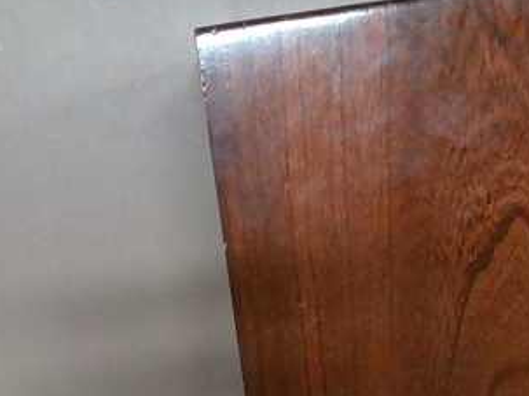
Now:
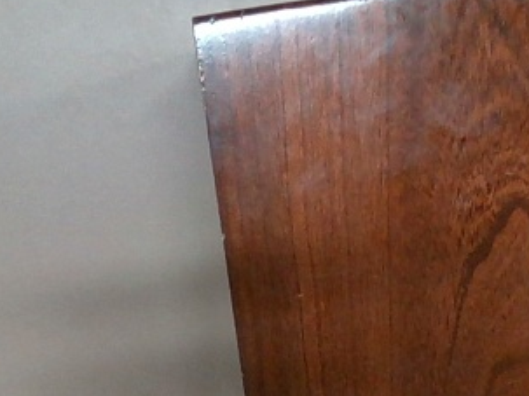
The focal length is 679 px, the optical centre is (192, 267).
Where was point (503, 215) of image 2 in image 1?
[503, 225]
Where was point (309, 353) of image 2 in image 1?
[310, 361]
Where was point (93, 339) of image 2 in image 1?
[94, 346]
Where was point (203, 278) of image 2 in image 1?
[204, 286]
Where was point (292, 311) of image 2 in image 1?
[293, 320]
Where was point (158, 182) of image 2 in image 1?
[159, 190]
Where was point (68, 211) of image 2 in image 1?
[71, 219]
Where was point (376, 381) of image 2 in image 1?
[377, 389]
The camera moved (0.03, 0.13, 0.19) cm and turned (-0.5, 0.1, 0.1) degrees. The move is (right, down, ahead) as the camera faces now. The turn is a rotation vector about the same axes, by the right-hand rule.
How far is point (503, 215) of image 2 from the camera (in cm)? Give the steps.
In image 1: (503, 225)
Lens distortion: small
Corrected for the turn = (503, 225) rotated by (0.5, -0.1, -0.1) degrees = (502, 219)
Disparity in y = 219 - 215 = 4 px, too small to triangulate
Depth by eye ≈ 35.7 cm
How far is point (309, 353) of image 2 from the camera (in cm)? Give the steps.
In image 1: (310, 361)
Lens distortion: small
Corrected for the turn = (310, 361) rotated by (0.5, -0.1, -0.1) degrees = (309, 355)
Disparity in y = 355 - 353 = 2 px, too small to triangulate
Depth by eye ≈ 37.6 cm
